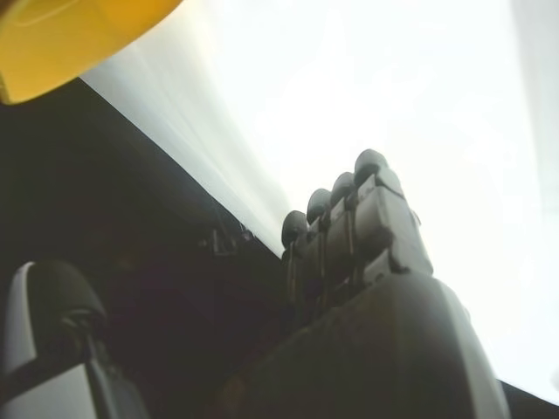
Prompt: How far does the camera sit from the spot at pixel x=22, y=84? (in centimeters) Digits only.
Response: 27

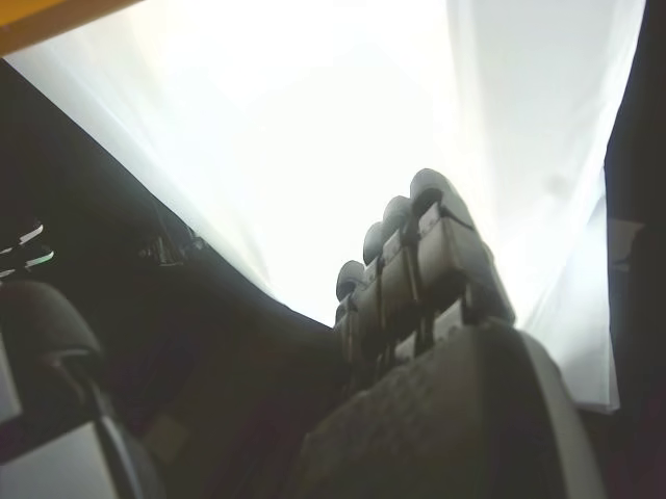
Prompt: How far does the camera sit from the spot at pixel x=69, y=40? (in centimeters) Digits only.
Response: 37

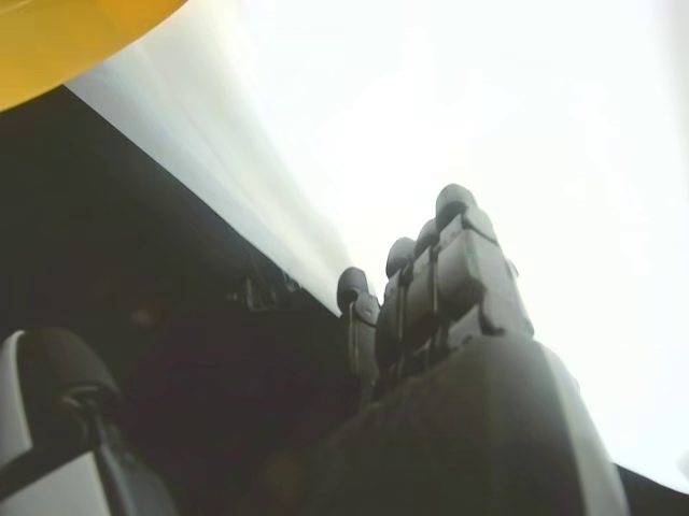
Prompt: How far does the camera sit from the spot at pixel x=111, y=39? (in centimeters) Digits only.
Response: 31

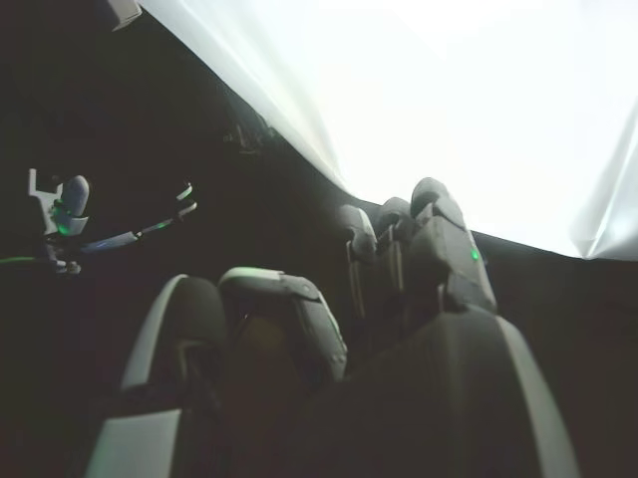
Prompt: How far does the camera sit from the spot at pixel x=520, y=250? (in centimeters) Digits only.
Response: 68

